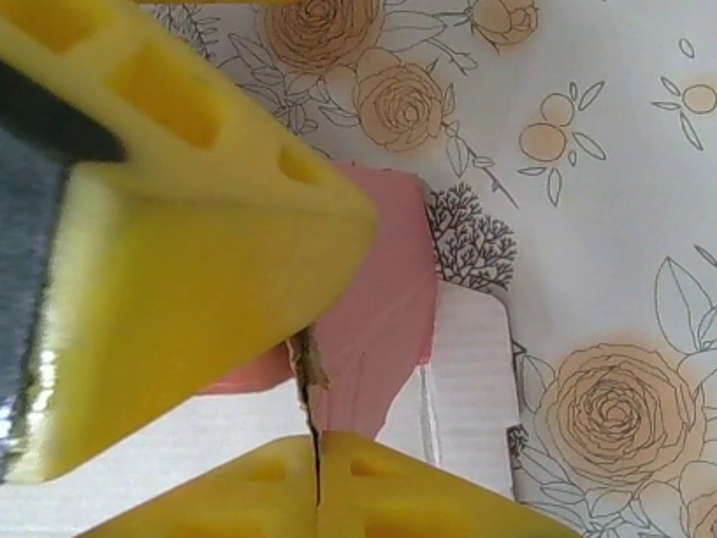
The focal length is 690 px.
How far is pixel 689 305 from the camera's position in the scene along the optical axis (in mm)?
191

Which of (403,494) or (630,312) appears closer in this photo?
(403,494)

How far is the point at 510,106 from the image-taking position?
0.657 feet

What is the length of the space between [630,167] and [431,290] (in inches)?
2.54

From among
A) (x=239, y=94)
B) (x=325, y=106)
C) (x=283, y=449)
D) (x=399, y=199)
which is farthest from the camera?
(x=325, y=106)

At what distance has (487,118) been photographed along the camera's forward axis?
202mm

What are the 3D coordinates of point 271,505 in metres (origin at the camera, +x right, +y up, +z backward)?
(-0.009, -0.025, -0.073)

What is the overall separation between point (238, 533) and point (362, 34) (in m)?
0.17

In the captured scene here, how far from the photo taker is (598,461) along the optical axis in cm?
19.6

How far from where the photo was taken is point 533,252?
0.20 meters

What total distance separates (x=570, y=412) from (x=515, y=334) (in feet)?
0.08

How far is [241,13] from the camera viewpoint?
0.719 feet

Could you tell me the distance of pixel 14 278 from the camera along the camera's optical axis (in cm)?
4.3

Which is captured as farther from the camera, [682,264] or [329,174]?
[682,264]

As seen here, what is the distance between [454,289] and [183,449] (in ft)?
0.33

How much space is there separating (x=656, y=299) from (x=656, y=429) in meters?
0.04

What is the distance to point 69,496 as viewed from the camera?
232 millimetres

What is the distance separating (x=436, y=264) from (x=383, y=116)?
0.157 feet

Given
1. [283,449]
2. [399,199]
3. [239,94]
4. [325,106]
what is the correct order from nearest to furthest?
[239,94]
[283,449]
[399,199]
[325,106]

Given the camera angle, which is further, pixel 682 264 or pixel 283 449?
pixel 682 264

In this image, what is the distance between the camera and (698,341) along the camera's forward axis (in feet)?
0.62

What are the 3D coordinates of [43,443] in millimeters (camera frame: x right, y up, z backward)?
(-25, -14, -54)

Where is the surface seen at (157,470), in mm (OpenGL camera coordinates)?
(-66, -65, -225)
